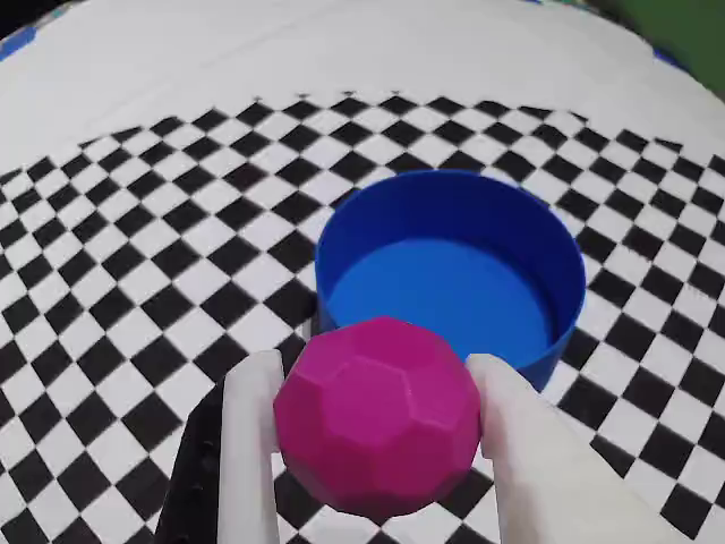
Measured from the camera, the farther of the spot at pixel x=452, y=526 and the spot at pixel x=486, y=384 is the spot at pixel x=452, y=526.
From the look of it, the spot at pixel x=109, y=416 is 21.3 cm from the camera.
The offset in depth of the spot at pixel x=600, y=94 relative to the spot at pixel x=565, y=179 is 6.3 cm.
